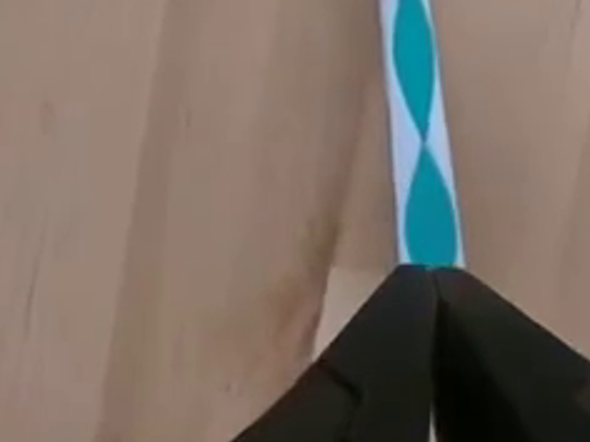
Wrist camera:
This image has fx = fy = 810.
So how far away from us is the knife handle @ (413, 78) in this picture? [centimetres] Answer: 15.6
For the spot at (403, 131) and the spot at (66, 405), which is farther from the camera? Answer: spot at (66, 405)
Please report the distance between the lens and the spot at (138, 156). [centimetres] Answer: 18.0
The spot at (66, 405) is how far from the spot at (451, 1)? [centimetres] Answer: 12.3
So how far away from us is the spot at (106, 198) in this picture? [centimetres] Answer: 18.2
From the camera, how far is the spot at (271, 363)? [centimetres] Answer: 17.8
